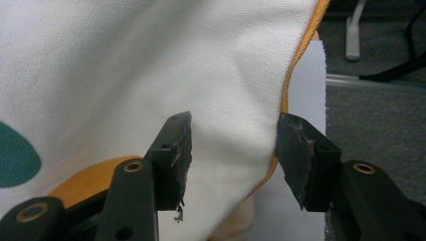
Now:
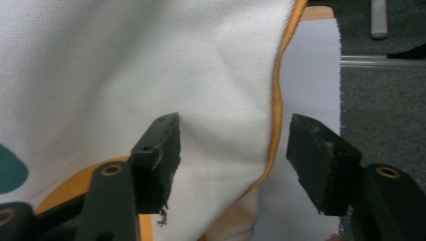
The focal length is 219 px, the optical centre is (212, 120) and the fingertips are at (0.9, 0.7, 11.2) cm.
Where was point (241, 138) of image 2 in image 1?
[248, 141]
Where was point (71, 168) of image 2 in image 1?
[80, 165]
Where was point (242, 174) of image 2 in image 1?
[247, 176]
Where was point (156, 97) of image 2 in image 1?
[172, 97]
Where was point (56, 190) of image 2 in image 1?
[60, 186]
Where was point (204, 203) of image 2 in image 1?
[210, 204]
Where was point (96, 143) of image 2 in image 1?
[107, 141]
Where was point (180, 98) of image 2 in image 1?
[194, 100]
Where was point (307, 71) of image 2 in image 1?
[297, 87]
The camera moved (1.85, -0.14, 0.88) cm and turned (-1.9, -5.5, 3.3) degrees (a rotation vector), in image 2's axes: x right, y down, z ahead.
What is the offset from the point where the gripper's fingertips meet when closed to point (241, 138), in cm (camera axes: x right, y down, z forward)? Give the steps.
Match in image 1: (248, 141)
Lens distortion: small
Without the rotation = (248, 141) rotated by (1.9, 5.5, -3.3) degrees = (271, 131)
Shift in x = 271 - 241 = 30 px
Pixels from centre = 271 - 212 = 59 px
Depth = (focal length * move right - pixels from centre * move ahead) / shift = (219 * 1.85 - 59 * 0.88) / 30 = (405.15 - 51.92) / 30 = 353.23 / 30 = 11.8 cm
Right of the camera = (x - centre x) * depth / focal length = (241 - 212) * 11.8 / 219 = 1.6 cm
Down from the camera = (y - centre y) * depth / focal length = (138 - 120) * 11.8 / 219 = 1.0 cm
From the fingertips = (right, down, depth) - fingertips = (1.6, 1.0, 11.8) - (0.9, 0.7, 11.2) = (0.7, 0.3, 0.6) cm
Between the fingers? yes
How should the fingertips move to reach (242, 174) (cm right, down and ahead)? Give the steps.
Match in image 1: (247, 176)
Lens distortion: small
Without the rotation = (247, 176) rotated by (1.9, 5.5, -3.3) degrees = (272, 167)
Shift in x = 272 - 242 = 30 px
Pixels from centre = 272 - 212 = 60 px
Depth = (focal length * move right - pixels from centre * move ahead) / shift = (219 * 1.85 - 60 * 0.88) / 30 = (405.15 - 52.8) / 30 = 352.35 / 30 = 11.7 cm
Right of the camera = (x - centre x) * depth / focal length = (242 - 212) * 11.7 / 219 = 1.6 cm
Down from the camera = (y - centre y) * depth / focal length = (174 - 120) * 11.7 / 219 = 2.9 cm
From the fingertips = (right, down, depth) - fingertips = (1.6, 2.9, 11.7) - (0.9, 0.7, 11.2) = (0.7, 2.2, 0.5) cm
Between the fingers? no
